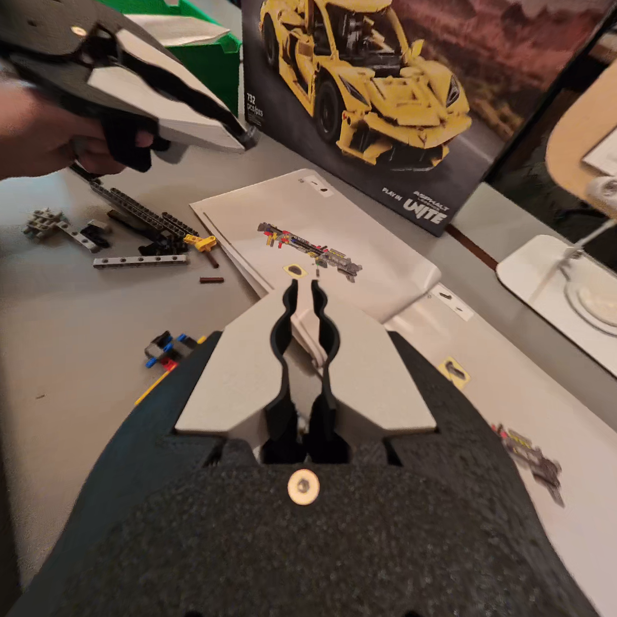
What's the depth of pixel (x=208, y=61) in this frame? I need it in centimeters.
Looks like 36.2cm.
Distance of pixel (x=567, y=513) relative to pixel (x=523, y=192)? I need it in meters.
Somewhere around 2.249m.
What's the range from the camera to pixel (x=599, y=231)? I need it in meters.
About 0.275m from the camera.
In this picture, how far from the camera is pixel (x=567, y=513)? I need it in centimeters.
Around 20.3cm.
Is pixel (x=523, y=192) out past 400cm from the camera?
Nope.
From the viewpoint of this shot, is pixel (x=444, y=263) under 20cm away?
Nope.
